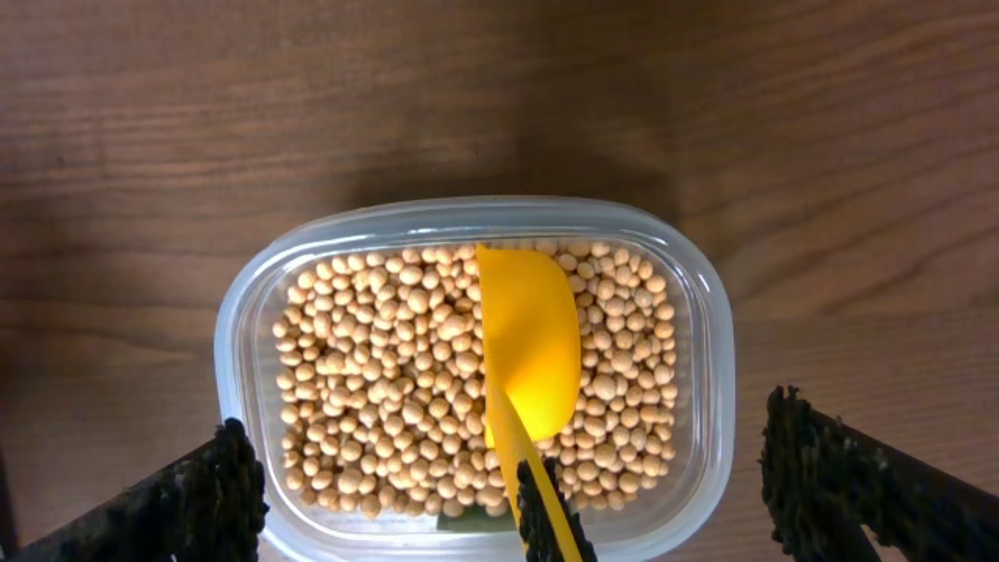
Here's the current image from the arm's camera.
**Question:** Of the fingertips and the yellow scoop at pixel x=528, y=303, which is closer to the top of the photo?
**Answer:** The yellow scoop at pixel x=528, y=303 is closer to the top edge than the fingertips.

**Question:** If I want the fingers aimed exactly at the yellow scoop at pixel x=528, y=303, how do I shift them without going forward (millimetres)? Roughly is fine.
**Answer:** To point right at the yellow scoop at pixel x=528, y=303, I need to shift 10 millimetres to the right and 2 millimetres up.

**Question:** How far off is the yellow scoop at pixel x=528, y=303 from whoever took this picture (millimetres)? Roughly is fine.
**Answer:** From where the picture was taken, the yellow scoop at pixel x=528, y=303 is about 150 millimetres away.

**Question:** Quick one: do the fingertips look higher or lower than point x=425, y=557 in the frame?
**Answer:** The fingertips are higher in the frame.

